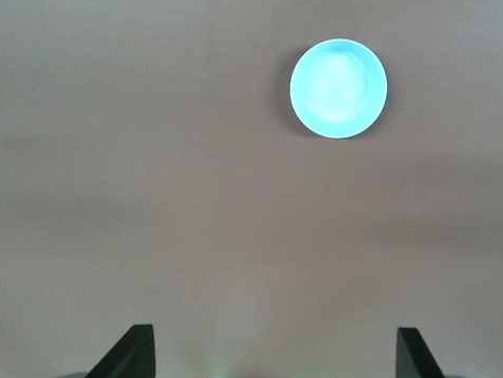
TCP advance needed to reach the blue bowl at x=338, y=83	40 centimeters.
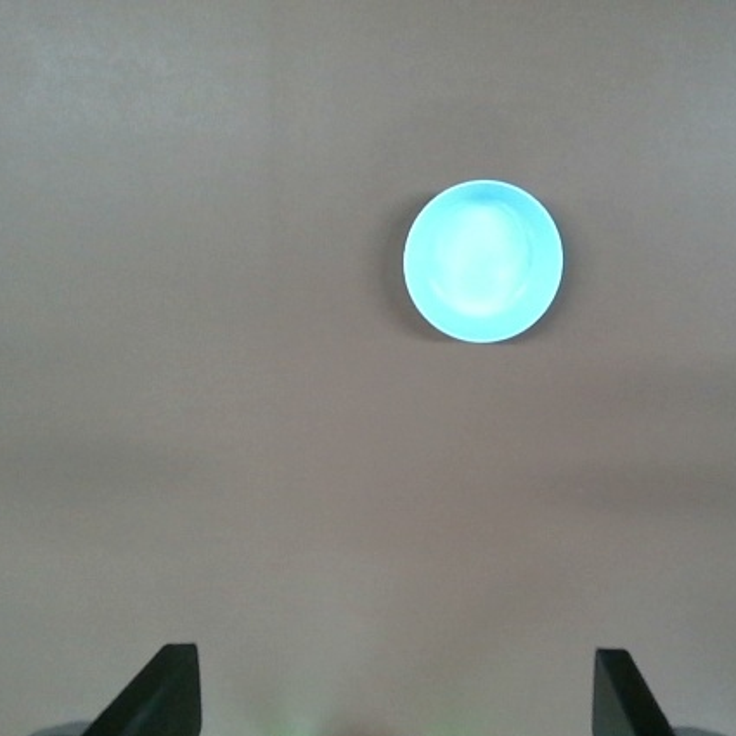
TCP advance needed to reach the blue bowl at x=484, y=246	39 centimeters.
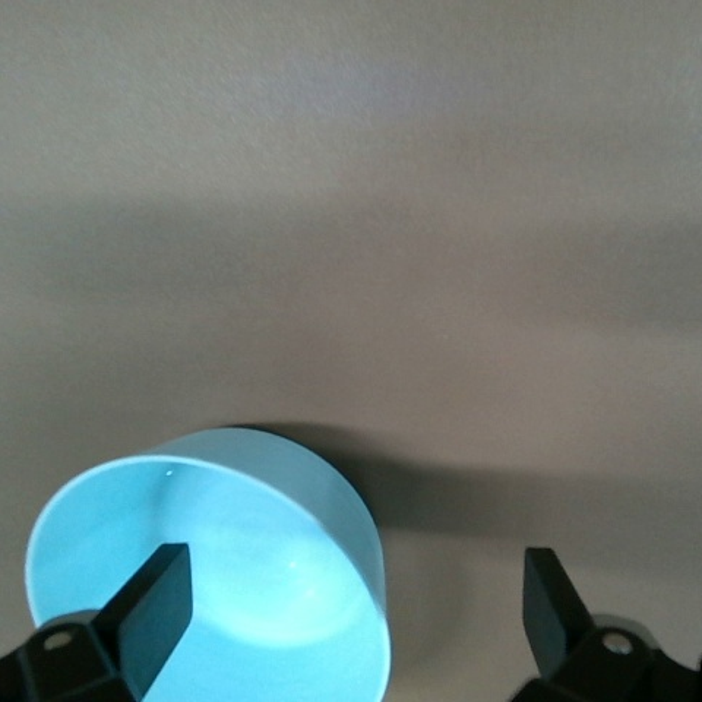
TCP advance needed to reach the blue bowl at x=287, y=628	5 centimeters.
